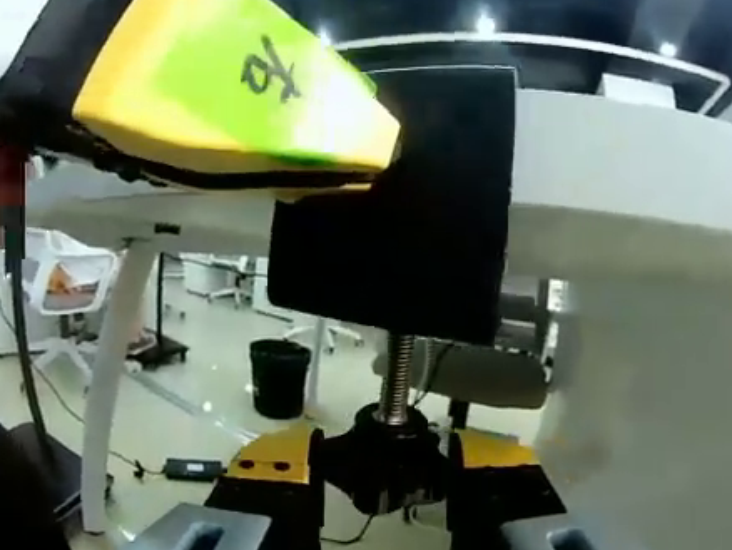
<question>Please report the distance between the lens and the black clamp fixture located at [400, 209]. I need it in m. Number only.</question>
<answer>0.065</answer>
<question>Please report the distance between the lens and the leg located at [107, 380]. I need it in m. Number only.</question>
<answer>0.526</answer>
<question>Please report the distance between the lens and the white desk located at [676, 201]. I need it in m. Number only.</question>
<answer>0.047</answer>
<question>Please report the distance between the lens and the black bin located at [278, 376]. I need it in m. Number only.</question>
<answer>1.359</answer>
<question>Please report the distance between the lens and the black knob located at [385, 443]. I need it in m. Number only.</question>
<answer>0.089</answer>
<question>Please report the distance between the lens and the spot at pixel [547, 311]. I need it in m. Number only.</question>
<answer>1.118</answer>
